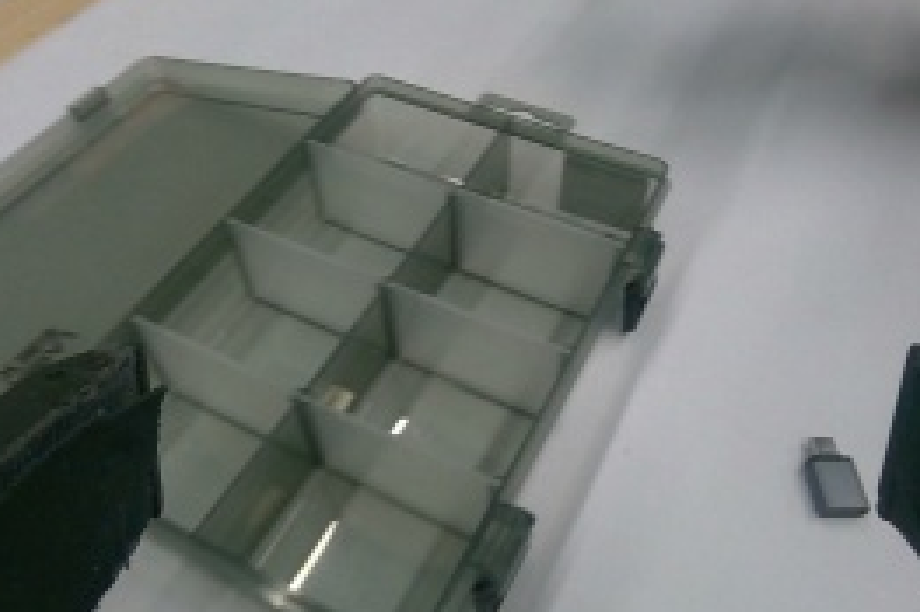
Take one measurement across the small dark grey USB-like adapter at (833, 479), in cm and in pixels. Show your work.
True size ~ 2.5 cm
Opposite edges: (822, 438), (844, 515)
Apparent size = sqrt((844 - 822)**2 + (515 - 438)**2) = 80 px
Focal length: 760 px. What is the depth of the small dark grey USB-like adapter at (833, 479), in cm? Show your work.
Distance from the camera = focal length * true size / apparent size = 760 * 2.5 / 80 = 23.8 cm
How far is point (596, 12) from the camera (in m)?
0.414
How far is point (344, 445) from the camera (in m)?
0.223
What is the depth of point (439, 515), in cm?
22.6
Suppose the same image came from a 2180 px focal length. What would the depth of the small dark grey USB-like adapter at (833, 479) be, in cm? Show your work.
Distance from the camera = focal length * true size / apparent size = 2180 * 2.5 / 80 = 68.1 cm
